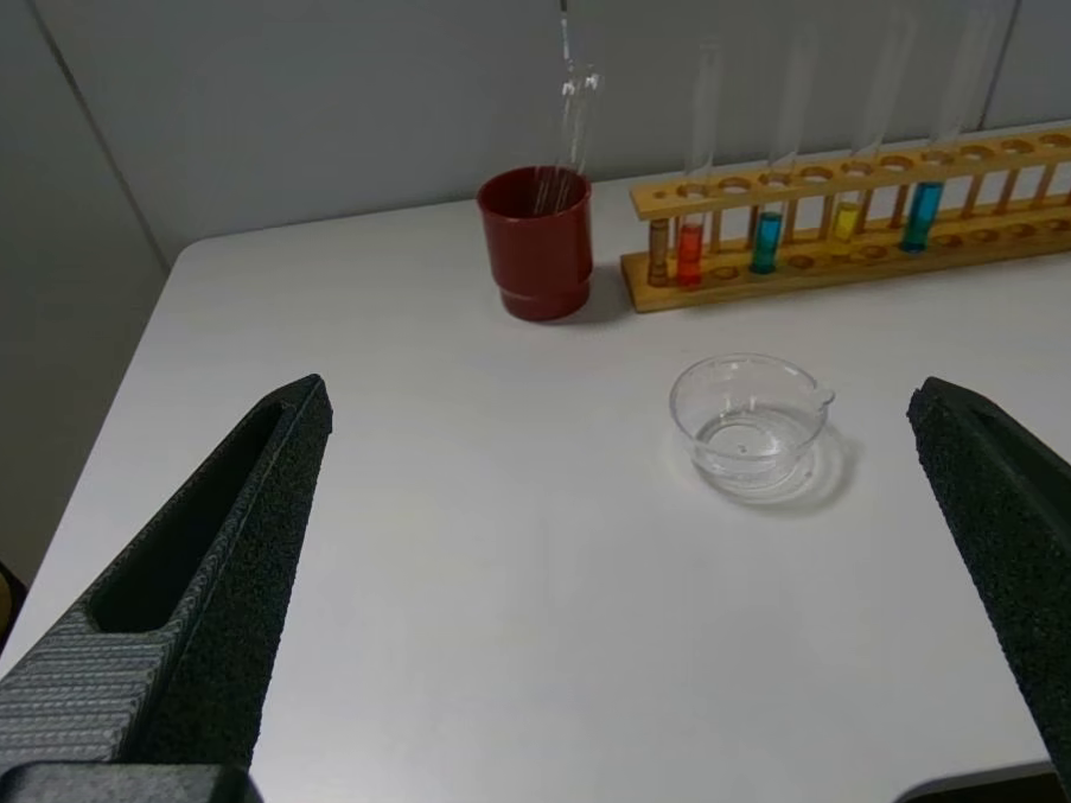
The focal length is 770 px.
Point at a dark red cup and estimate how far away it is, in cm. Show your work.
Position in the image: (537, 244)
Edges: (532, 167), (537, 320)
Size in pixels = sqrt((537 - 532)^2 + (320 - 167)^2) = 153 px
True size: about 11.3 cm
Distance from the camera = focal length * true size / size in pixels = 770 * 11.3 / 153 = 56.9 cm
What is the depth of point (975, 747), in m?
0.327
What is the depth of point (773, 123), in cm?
71.6
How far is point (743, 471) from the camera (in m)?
0.441
